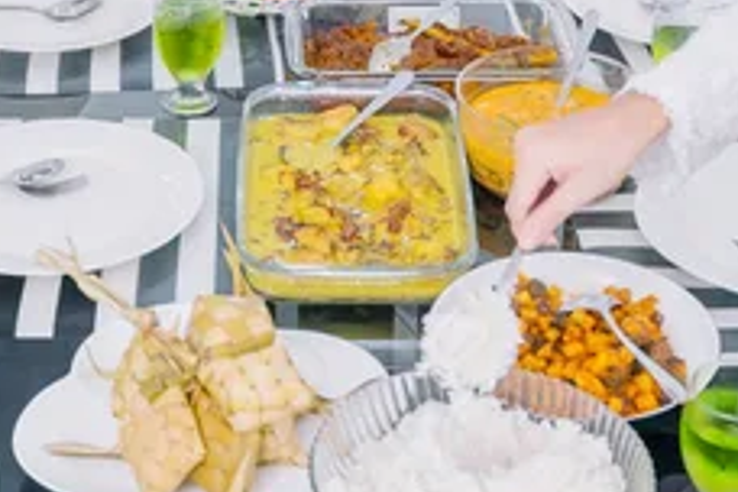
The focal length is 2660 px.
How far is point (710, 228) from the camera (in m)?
2.125
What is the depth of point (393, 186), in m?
2.107
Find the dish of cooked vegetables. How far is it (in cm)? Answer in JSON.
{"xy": [422, 46], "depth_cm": 234.0}
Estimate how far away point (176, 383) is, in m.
1.849
